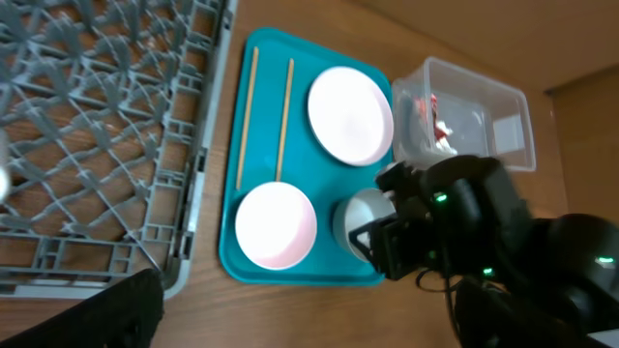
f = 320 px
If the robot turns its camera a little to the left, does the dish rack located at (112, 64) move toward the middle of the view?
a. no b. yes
b
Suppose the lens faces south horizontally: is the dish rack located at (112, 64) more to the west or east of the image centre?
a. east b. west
a
